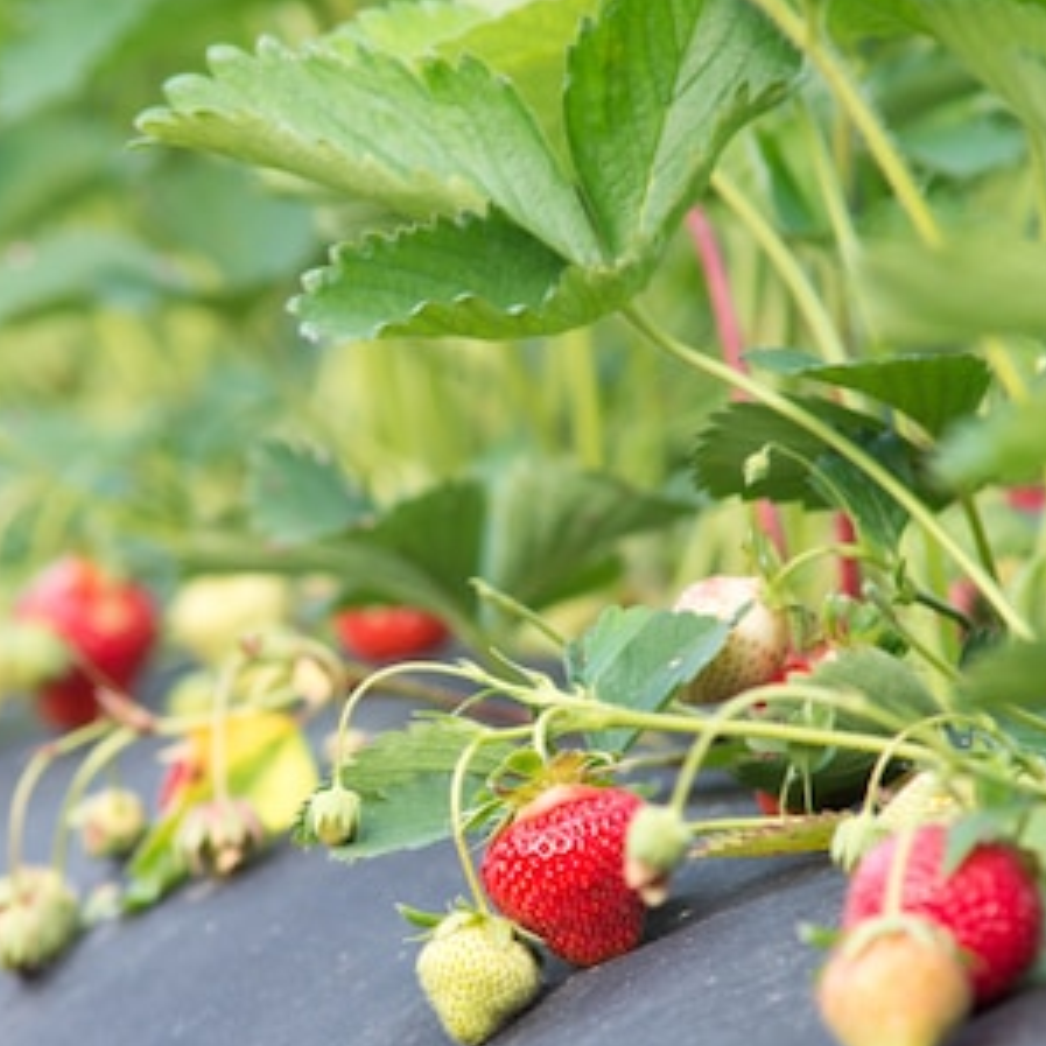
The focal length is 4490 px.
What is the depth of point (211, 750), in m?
0.917
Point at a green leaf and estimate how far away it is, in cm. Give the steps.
Location: (383, 134)
Edges: (169, 82), (585, 211)
Size in pixels = sqrt((585 - 169)^2 + (211 - 82)^2) = 436 px
True size ≈ 7.2 cm
Distance = focal length * true size / size in pixels = 4490 * 7.2 / 436 = 74.1 cm
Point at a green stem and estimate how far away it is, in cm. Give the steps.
Location: (851, 456)
Edges: (627, 309), (1030, 627)
Size in pixels = sqrt((1030 - 627)^2 + (627 - 309)^2) = 513 px
True size ≈ 8.5 cm
Distance = focal length * true size / size in pixels = 4490 * 8.5 / 513 = 74.4 cm
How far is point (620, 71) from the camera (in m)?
0.739
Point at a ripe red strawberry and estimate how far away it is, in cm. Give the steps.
Location: (960, 900)
Edges: (869, 851), (1040, 946)
Size in pixels = sqrt((1040 - 869)^2 + (946 - 851)^2) = 196 px
True size ≈ 2.9 cm
Distance = focal length * true size / size in pixels = 4490 * 2.9 / 196 = 66.4 cm
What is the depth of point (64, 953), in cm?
91.1
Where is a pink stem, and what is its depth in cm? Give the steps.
Location: (736, 355)
Edges: (694, 208), (841, 585)
Size in pixels = sqrt((841 - 694)^2 + (585 - 208)^2) = 405 px
True size ≈ 7.8 cm
Distance = focal length * true size / size in pixels = 4490 * 7.8 / 405 = 86.5 cm
